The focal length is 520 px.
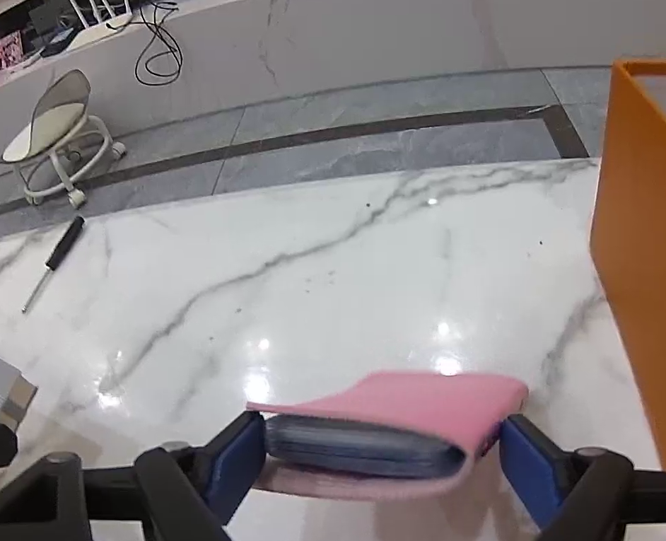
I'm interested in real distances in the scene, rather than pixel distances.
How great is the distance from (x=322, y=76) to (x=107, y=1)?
2.381ft

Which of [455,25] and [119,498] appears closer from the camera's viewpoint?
[119,498]

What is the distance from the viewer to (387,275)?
30.6 cm

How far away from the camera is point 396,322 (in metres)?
0.281

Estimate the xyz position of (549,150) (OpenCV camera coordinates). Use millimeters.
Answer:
(440, -251, 1012)

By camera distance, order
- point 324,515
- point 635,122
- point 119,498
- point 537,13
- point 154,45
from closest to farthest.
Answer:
point 119,498
point 635,122
point 324,515
point 537,13
point 154,45

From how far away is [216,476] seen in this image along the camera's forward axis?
0.102 metres

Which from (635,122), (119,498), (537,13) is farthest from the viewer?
(537,13)

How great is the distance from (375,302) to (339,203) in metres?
0.094

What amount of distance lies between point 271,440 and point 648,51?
4.896ft

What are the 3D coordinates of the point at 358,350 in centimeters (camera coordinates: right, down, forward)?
(1.3, 4.1, 27.4)

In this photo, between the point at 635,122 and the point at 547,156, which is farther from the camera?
the point at 547,156

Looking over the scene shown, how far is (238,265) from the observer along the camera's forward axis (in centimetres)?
34.2

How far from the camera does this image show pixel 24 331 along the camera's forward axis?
1.151ft

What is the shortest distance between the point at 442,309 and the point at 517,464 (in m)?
0.170

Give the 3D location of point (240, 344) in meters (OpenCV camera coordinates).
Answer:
(-0.053, 0.041, 0.295)

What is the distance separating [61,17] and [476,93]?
4.309 feet

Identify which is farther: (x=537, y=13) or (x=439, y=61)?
(x=439, y=61)

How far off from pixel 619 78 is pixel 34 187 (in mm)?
1525

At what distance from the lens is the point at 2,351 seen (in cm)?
34.3

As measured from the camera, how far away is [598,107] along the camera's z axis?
43.13 inches

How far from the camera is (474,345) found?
0.260m

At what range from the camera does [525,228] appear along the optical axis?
30.9cm
